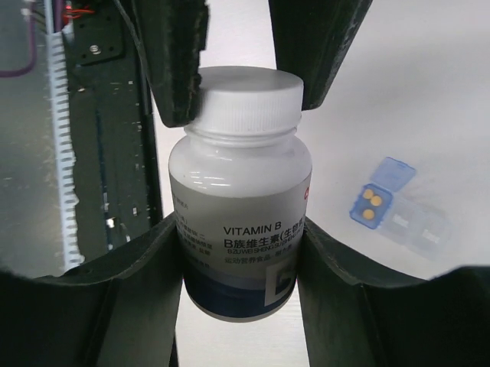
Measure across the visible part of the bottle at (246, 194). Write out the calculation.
True size ≈ 4.5 cm
Edge pixels: (172, 194), (308, 194)
Size in the image = 308 - 172 = 136 px
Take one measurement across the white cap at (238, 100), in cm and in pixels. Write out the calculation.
True size ≈ 2.9 cm
Edge pixels: (200, 98), (301, 105)
Size in the image = √((301 - 200)² + (105 - 98)²) = 101 px
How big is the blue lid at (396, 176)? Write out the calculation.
True size ≈ 2.7 cm
Edge pixels: (378, 167), (408, 182)
Size in the image = √((408 - 378)² + (182 - 167)²) = 34 px
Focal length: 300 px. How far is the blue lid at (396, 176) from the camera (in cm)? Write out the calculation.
Distance = focal length · true size / size in the image = 300 · 2.7 / 34 = 23.8 cm
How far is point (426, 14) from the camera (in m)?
0.29
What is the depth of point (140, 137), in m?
0.36
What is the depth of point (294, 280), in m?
0.12
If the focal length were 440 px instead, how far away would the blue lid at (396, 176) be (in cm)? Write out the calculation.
Distance = focal length · true size / size in the image = 440 · 2.7 / 34 = 34.9 cm
